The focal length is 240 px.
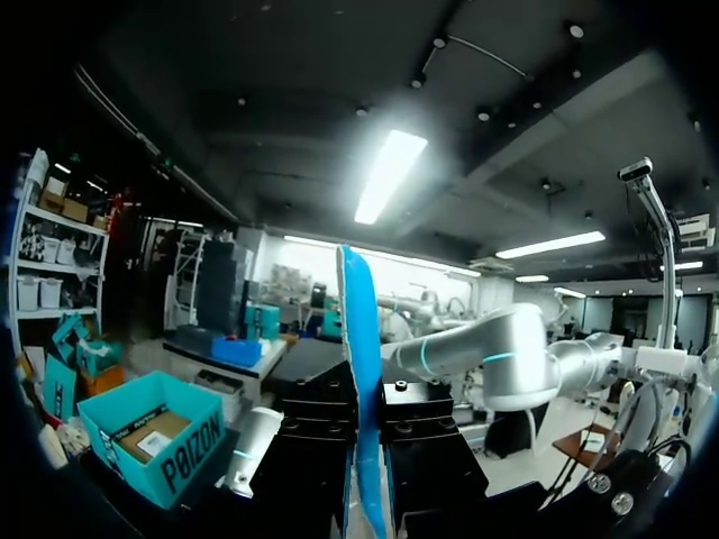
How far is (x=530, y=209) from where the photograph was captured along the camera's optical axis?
8.309 ft

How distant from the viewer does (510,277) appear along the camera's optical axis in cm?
545.4

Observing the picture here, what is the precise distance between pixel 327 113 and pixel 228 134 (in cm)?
146.7

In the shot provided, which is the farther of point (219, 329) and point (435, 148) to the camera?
point (435, 148)

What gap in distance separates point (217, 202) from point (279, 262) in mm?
1891

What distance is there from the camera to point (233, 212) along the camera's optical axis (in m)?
4.021

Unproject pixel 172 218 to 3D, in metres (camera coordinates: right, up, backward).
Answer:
(-4.133, 1.235, -3.679)

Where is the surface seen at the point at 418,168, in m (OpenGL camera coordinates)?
(0.644, 1.338, -2.699)

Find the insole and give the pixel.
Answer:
(360, 338)

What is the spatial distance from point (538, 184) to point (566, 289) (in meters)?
4.313

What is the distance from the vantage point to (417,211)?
3475 millimetres

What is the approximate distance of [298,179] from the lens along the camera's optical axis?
3426 mm

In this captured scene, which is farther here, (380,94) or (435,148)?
(435,148)

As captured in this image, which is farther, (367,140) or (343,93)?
(367,140)

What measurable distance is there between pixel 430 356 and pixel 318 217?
15.152 feet

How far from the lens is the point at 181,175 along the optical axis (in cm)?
245.4

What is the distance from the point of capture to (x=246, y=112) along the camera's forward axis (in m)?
2.006

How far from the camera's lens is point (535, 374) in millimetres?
287
